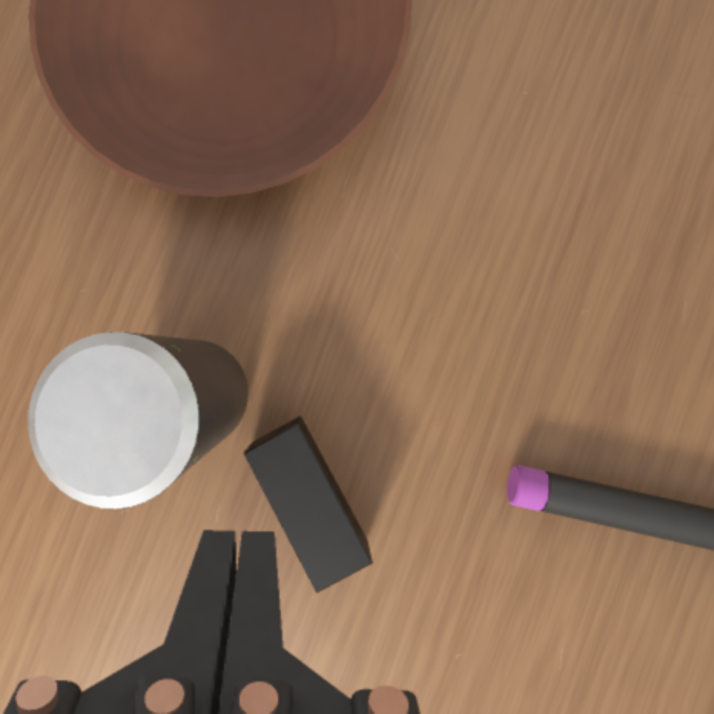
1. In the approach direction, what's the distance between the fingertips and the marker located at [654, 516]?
15.8 cm
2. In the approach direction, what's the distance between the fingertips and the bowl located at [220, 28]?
27.0 cm
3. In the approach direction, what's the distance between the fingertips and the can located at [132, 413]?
7.9 cm
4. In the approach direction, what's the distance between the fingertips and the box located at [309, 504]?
14.9 cm
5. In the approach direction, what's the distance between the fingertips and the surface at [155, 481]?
7.2 cm
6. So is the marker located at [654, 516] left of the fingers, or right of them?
Right
